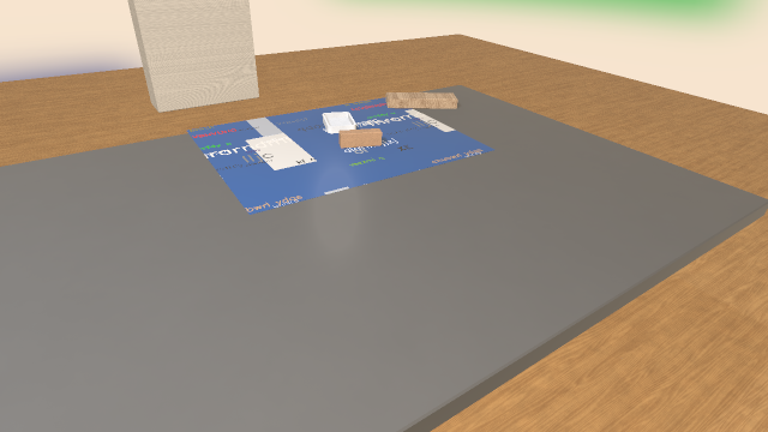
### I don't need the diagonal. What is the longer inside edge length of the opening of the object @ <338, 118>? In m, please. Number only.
0.074

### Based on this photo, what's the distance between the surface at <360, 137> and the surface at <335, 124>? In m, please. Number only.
0.120

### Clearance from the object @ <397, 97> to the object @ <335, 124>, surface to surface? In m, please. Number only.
0.114

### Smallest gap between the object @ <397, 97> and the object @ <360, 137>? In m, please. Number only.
0.199

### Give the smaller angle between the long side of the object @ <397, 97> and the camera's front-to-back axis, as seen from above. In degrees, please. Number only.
84

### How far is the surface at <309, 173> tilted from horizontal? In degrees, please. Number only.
0

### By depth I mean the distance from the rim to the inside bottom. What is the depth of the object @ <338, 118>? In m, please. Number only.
0.011

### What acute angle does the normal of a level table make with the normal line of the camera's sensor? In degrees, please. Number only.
59

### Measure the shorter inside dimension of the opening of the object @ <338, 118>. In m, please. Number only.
0.050

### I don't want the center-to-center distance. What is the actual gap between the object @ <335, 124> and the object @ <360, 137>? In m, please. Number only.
0.056

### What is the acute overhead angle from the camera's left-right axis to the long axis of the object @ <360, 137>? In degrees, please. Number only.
14

